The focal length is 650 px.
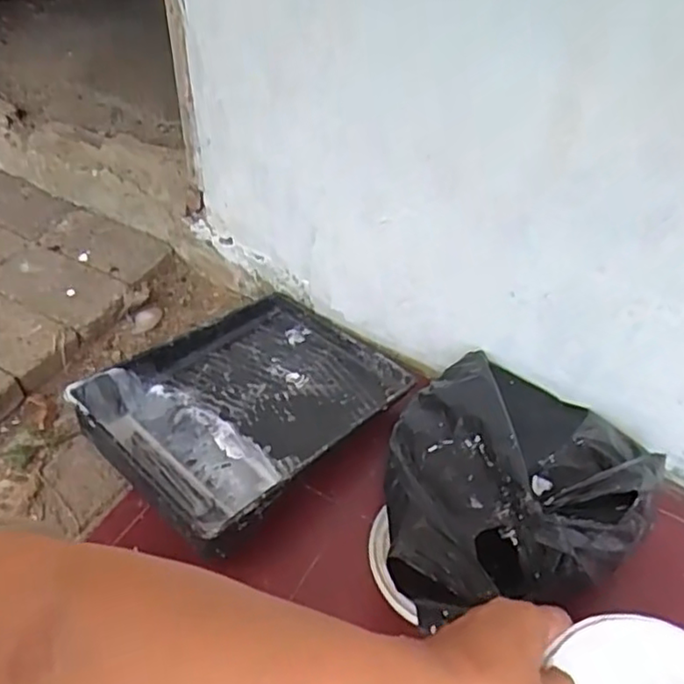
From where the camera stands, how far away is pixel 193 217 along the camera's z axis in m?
1.01

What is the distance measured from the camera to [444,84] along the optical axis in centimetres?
66.1

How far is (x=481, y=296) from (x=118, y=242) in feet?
2.06

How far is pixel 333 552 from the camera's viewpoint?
29.23 inches

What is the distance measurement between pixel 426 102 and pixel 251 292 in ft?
1.49

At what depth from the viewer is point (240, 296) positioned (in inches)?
40.73

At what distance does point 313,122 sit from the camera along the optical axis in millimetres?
798

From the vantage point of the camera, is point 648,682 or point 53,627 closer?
point 53,627

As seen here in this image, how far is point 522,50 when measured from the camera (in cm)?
62.0

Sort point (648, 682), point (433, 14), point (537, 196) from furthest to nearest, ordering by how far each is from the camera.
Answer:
1. point (537, 196)
2. point (433, 14)
3. point (648, 682)

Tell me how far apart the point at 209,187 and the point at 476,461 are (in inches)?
22.46

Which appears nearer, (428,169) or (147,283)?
(428,169)

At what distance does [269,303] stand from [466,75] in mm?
462

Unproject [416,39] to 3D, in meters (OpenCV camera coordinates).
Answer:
(0.075, -0.301, 0.647)

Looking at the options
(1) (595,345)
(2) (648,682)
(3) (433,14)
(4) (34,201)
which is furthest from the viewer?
(4) (34,201)

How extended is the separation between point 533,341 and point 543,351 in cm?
1.8

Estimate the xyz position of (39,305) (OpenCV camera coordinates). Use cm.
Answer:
(-45.4, -5.5, 97.5)

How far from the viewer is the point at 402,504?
661 millimetres

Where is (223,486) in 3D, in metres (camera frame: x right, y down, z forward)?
(-0.142, 0.173, 0.776)

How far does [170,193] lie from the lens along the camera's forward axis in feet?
3.43

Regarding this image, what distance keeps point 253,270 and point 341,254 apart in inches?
7.10

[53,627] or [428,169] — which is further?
[428,169]

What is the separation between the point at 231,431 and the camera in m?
0.82
